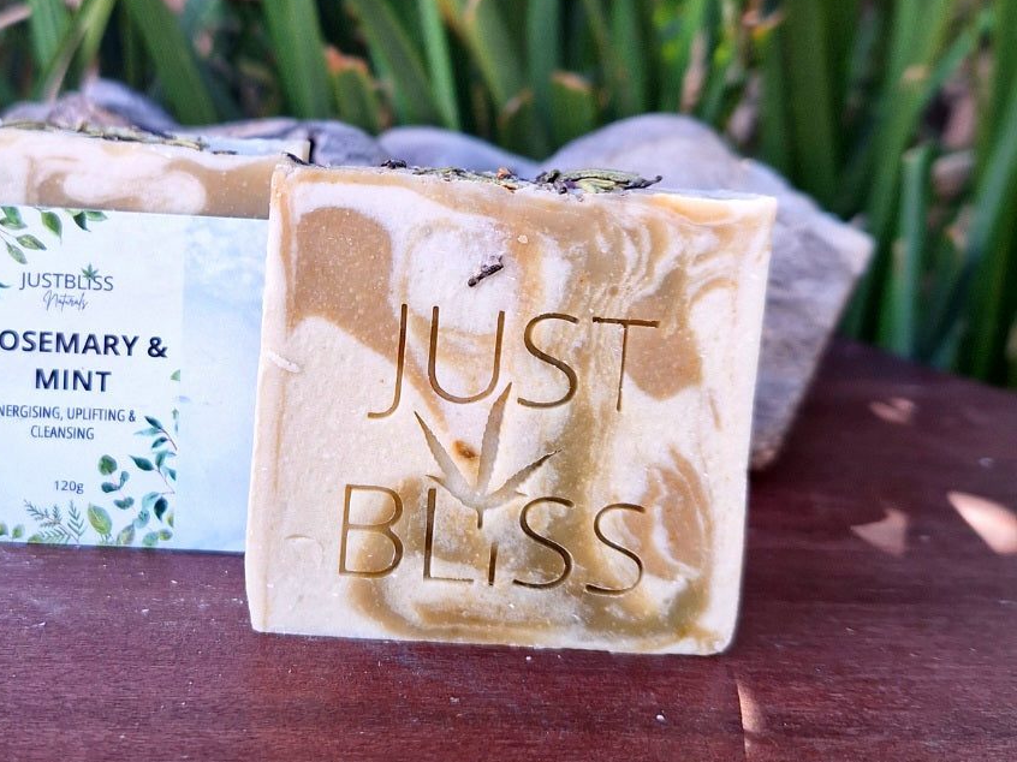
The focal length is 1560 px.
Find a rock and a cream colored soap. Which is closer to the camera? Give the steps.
Rock: at (794, 266), depth: about 33.1 cm
Cream colored soap: at (503, 412), depth: about 23.8 cm
Depths: 23.8 < 33.1
Answer: cream colored soap
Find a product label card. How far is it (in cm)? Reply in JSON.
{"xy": [53, 373], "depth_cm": 25.7}
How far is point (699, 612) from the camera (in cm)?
24.0
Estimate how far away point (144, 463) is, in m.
0.260
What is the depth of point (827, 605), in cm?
25.9
